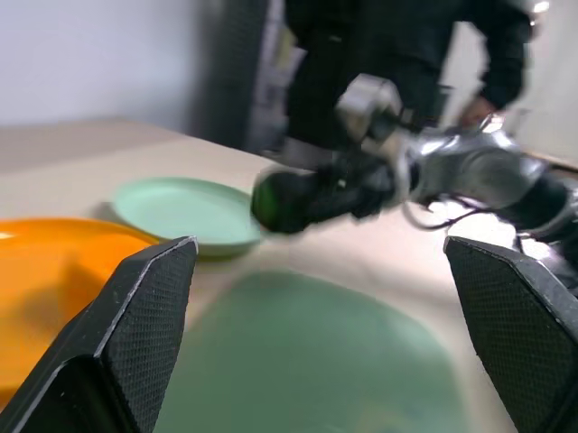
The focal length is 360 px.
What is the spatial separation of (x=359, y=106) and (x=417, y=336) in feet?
0.711

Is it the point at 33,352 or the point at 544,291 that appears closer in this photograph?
the point at 544,291

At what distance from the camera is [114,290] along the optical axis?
0.067 m

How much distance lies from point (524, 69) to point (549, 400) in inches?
44.39

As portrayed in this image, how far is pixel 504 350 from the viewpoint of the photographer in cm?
7.4

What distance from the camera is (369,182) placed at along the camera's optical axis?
312mm

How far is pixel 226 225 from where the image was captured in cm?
45.2

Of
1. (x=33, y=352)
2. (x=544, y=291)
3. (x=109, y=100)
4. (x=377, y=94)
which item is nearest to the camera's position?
(x=544, y=291)

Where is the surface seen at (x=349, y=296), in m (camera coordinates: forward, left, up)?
(0.366, -0.061, -0.081)

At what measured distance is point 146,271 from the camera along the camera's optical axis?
0.072 metres

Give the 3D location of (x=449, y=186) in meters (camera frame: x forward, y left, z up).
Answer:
(0.360, -0.162, 0.032)

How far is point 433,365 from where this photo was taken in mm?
302

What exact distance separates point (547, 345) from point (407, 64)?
38.05 inches

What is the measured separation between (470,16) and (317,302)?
3.139 feet

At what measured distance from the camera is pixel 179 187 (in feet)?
1.651

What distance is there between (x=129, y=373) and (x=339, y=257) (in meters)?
0.390

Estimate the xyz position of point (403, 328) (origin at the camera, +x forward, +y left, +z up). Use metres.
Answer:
(0.338, -0.108, -0.106)

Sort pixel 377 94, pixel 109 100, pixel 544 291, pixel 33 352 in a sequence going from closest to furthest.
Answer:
pixel 544 291 → pixel 33 352 → pixel 377 94 → pixel 109 100

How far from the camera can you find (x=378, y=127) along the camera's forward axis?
30.5 centimetres

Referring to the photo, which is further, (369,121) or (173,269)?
(369,121)

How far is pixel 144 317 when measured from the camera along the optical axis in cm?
6.8

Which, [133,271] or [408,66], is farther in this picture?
[408,66]

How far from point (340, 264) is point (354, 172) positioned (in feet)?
0.490
